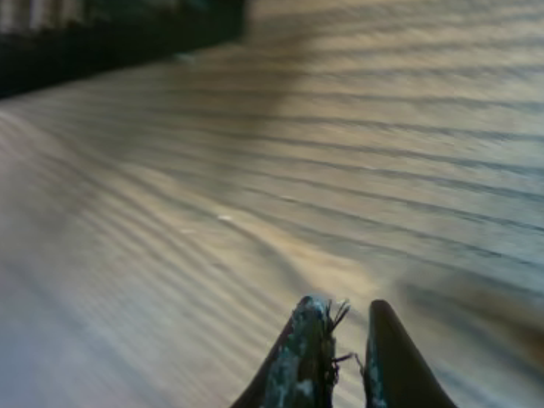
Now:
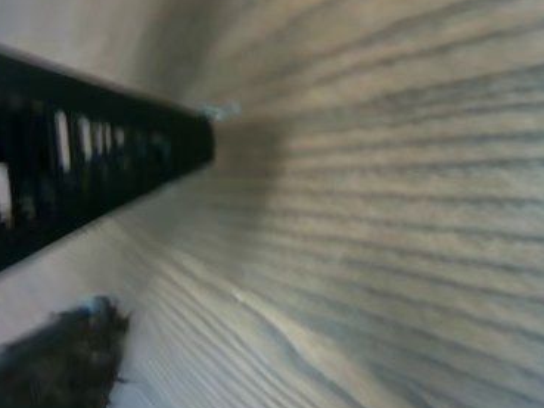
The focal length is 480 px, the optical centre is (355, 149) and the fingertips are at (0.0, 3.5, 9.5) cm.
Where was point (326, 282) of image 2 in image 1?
[349, 195]
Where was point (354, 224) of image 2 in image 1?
[397, 132]
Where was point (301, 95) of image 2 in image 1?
out of view
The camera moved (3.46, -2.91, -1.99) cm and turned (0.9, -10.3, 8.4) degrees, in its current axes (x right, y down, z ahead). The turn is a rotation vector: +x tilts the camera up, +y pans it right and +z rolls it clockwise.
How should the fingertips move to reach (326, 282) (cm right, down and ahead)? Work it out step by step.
In image 1: (349, 195)
Lens distortion: small
Without the rotation = (349, 195) rotated by (-0.9, 10.3, -8.4) degrees = (443, 197)
Shift in x = 443 - 326 = 117 px
Pixels from centre = 443 - 355 = 88 px
Depth = (focal length · move right - pixels from centre · move ahead) / shift = (480 · 3.46 - 88 · (-1.99)) / 117 = (1660.8 - (-175.12)) / 117 = 1835.92 / 117 = 15.7 cm
Right of the camera = (x - centre x) · depth / focal length = (326 - 355) · 15.7 / 480 = -0.9 cm
Down from the camera = (y - centre y) · depth / focal length = (282 - 149) · 15.7 / 480 = 4.4 cm
From the fingertips = (right, down, depth) - fingertips = (-0.9, 4.4, 15.7) - (0.0, 3.5, 9.5) = (-0.9, 0.9, 6.2) cm
Would the fingertips close on that exact spot? no
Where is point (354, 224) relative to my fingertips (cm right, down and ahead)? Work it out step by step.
In image 1: (397, 132)
Lens distortion: small
Without the rotation = (397, 132) rotated by (-0.9, 10.3, -8.4) degrees = (483, 127)
Shift in x = 483 - 354 = 129 px
Pixels from centre = 483 - 355 = 128 px
Depth = (focal length · move right - pixels from centre · move ahead) / shift = (480 · 3.46 - 128 · (-1.99)) / 129 = (1660.8 - (-254.72)) / 129 = 1915.52 / 129 = 14.8 cm
Right of the camera = (x - centre x) · depth / focal length = (354 - 355) · 14.8 / 480 = 0.0 cm
Down from the camera = (y - centre y) · depth / focal length = (224 - 149) · 14.8 / 480 = 2.3 cm
From the fingertips = (right, down, depth) - fingertips = (0.0, 2.3, 14.8) - (0.0, 3.5, 9.5) = (0.0, -1.2, 5.3) cm
Would the fingertips close on that exact spot? no
